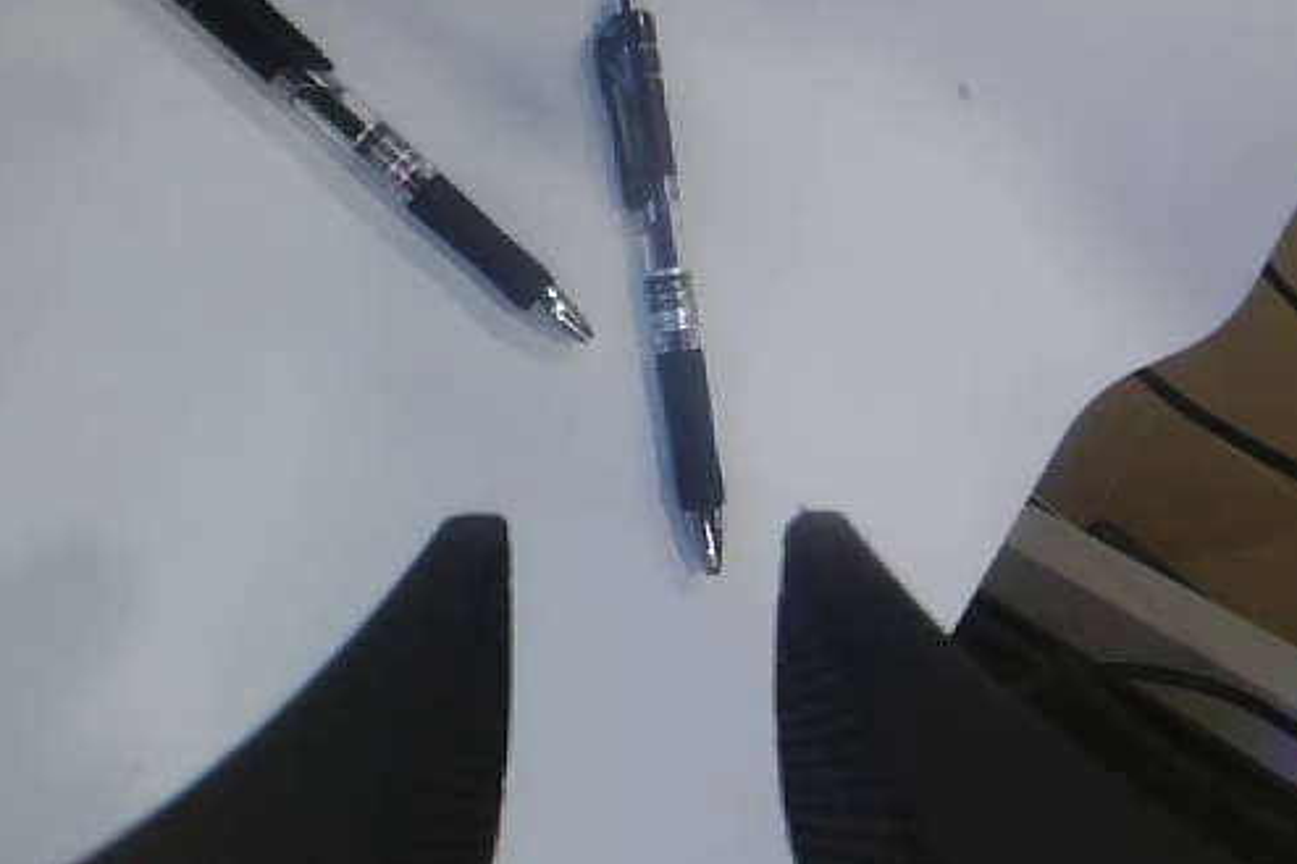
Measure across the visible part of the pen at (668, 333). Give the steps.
Actual size ≈ 14.1 cm
Edge pixels: (619, 2), (704, 570)
Size in the image = √((704 − 619)² + (570 − 2)²) = 574 px
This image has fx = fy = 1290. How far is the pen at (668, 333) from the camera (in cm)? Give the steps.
Distance = focal length × actual size ÷ size in the image = 1290 × 14.1 ÷ 574 = 31.7 cm
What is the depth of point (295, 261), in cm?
30.7
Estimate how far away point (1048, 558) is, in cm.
79.9
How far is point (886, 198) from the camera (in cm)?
34.0
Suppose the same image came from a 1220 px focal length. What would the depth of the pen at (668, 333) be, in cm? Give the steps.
Distance = focal length × actual size ÷ size in the image = 1220 × 14.1 ÷ 574 = 30.0 cm
